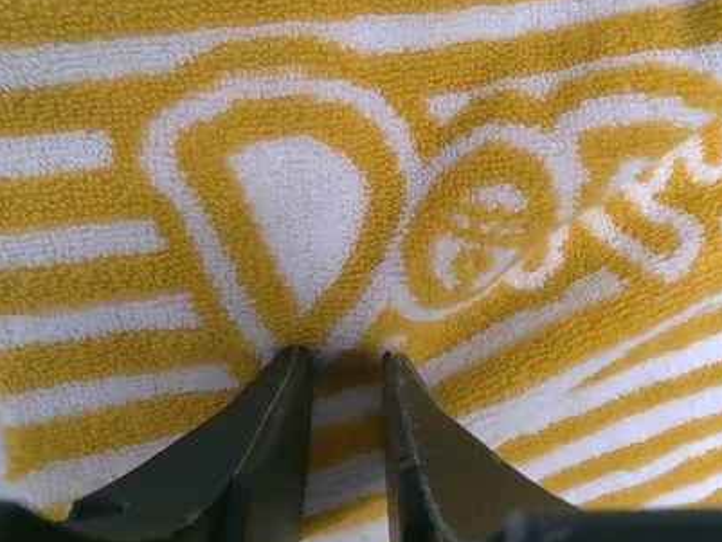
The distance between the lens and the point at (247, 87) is 12.4cm.
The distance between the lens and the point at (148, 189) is 12.6cm.
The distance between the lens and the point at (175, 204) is 12.8cm.
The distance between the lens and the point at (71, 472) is 14.5cm.
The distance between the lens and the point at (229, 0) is 11.8cm.
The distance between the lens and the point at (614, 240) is 15.8cm.
